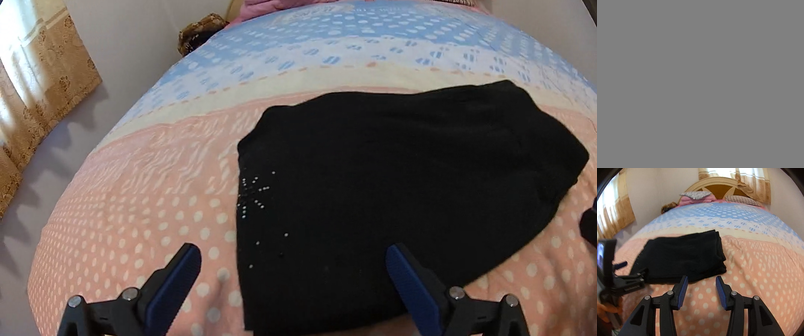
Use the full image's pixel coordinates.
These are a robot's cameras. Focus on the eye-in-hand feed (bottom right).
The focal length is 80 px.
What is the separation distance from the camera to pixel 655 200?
1345 mm

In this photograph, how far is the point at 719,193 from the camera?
1.18 metres

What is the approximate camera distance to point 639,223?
114.7cm

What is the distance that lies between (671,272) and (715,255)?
0.10 meters

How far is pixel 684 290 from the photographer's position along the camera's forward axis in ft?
0.30

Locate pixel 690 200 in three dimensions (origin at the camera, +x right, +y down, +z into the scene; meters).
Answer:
(-0.173, -0.902, 1.028)

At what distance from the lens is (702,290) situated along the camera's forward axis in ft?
0.46

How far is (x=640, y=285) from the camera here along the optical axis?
12.3cm

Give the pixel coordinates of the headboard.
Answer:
(717,187)

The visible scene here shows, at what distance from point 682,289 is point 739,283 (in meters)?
0.10

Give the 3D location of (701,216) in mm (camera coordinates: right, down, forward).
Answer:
(-1, -258, 465)

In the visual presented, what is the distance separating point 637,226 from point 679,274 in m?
1.70

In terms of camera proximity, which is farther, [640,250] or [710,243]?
[640,250]

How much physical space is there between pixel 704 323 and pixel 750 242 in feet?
0.85

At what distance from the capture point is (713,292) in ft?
0.43

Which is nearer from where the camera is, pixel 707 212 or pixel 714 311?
pixel 714 311

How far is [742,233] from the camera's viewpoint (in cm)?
27.2

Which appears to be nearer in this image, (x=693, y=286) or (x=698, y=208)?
(x=693, y=286)
